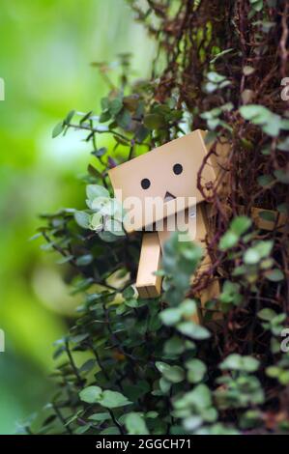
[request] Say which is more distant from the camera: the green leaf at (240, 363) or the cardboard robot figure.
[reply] The cardboard robot figure is deeper.
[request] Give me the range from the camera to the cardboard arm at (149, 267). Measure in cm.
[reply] Approximately 34.6 cm.
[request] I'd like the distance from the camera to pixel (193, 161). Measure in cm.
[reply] 34.3 cm from the camera.
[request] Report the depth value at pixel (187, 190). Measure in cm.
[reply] About 34.5 cm.
